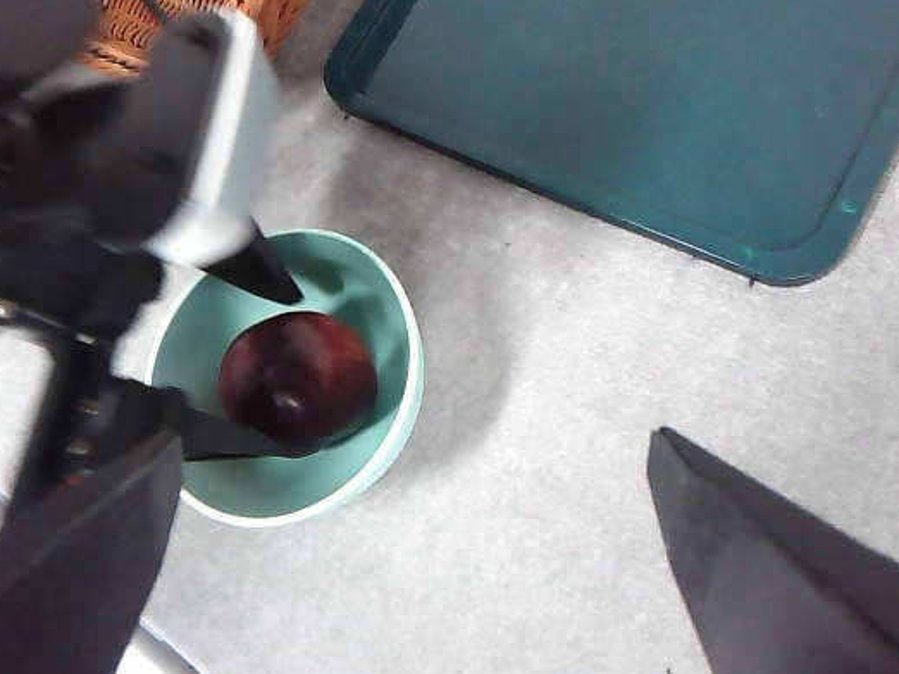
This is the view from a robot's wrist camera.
To line up with the dark teal tray at [660, 64], the gripper must shift right.
The camera is separated from the dark teal tray at [660, 64] by thirty-six centimetres.
